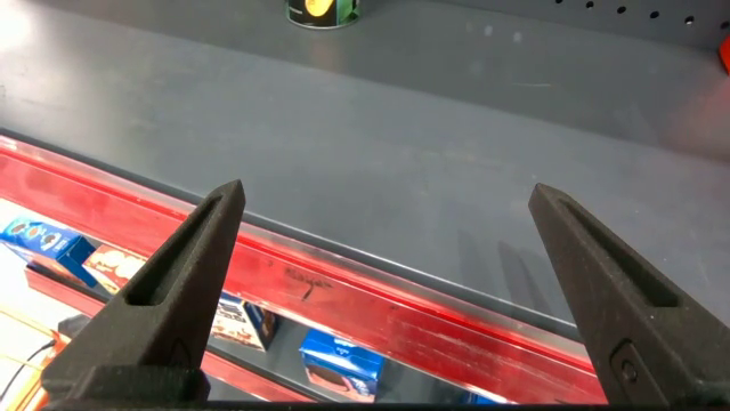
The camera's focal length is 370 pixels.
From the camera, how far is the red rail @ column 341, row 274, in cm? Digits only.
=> 17.9
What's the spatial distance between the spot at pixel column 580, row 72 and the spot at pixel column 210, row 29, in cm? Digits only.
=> 30.1
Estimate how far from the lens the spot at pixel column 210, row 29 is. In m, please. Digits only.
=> 0.315
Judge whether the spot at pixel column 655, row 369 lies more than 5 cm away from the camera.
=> Yes
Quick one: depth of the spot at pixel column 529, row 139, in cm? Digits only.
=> 23.6
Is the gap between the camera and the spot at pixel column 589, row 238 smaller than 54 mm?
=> No
